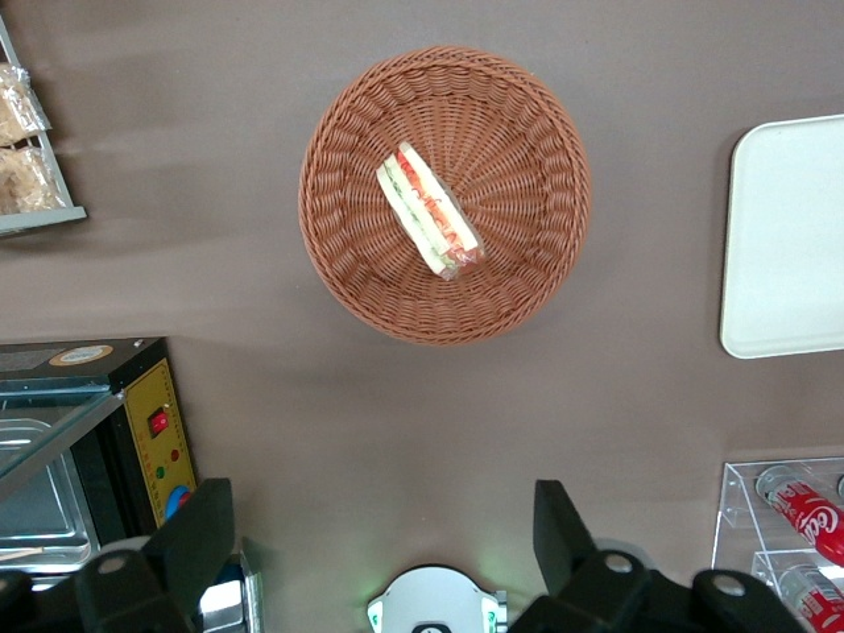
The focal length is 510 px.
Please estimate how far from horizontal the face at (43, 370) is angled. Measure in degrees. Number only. 90
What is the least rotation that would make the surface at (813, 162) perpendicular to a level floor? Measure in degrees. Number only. 90
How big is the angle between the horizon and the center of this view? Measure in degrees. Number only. 73
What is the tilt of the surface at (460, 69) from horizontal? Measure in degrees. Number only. 64
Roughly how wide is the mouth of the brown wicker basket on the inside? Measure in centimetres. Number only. 27.2
